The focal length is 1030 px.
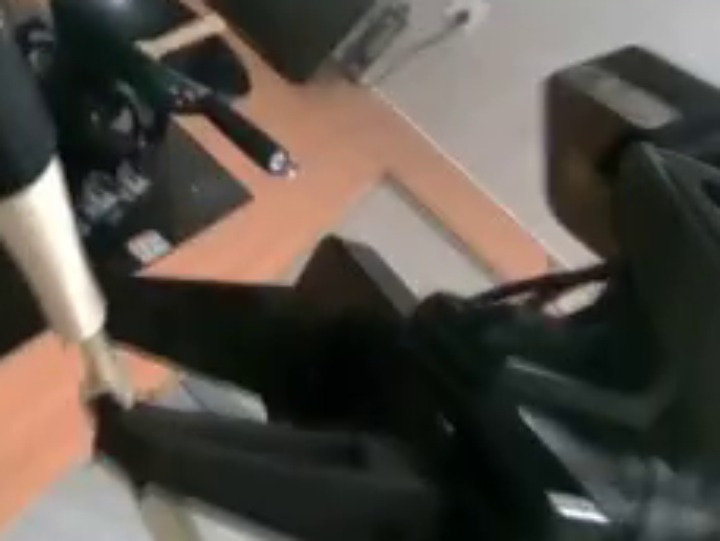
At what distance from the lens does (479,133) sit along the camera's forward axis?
220.8 cm

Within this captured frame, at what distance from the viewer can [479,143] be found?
221.1cm

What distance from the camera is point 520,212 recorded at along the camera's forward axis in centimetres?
220.0

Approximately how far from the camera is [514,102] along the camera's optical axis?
218.4 centimetres

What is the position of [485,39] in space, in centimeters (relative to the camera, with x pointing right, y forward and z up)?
(24.7, 216.8, 47.7)

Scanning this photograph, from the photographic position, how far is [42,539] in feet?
5.557

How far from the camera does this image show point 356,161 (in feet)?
5.792

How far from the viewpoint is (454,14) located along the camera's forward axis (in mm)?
2163

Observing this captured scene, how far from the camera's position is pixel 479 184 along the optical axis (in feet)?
7.288

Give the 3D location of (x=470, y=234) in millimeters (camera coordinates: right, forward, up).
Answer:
(188, 1920, 67)

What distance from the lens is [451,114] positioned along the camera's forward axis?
7.250ft

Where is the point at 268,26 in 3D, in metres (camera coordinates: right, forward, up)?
(-0.173, 1.882, 0.452)
